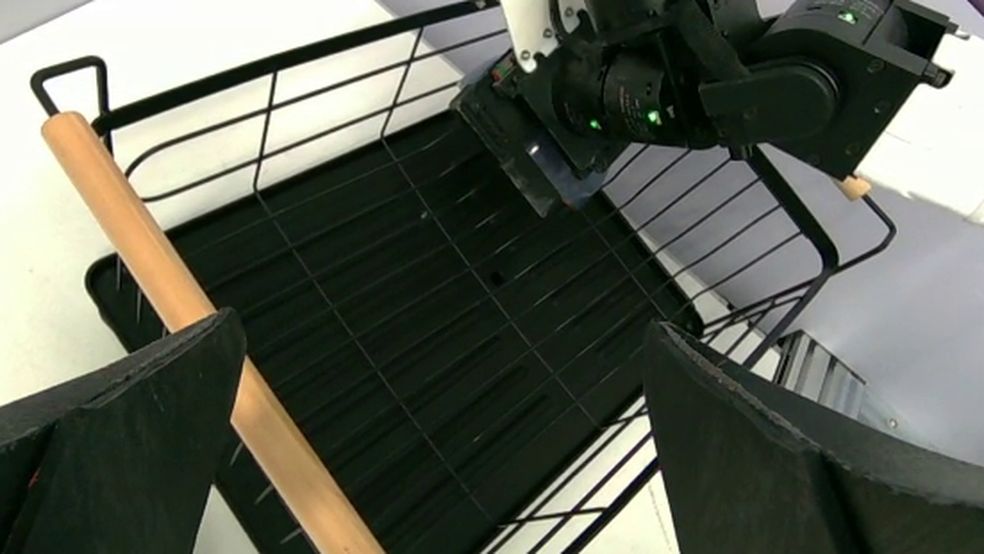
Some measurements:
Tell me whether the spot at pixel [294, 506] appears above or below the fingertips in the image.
below

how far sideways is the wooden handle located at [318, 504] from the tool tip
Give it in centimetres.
left: 4.9 centimetres

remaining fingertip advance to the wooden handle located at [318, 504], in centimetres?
roughly 0.8 centimetres

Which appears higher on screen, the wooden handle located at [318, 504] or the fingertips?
the fingertips

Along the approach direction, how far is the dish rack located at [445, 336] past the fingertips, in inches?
roughly 8.2 inches

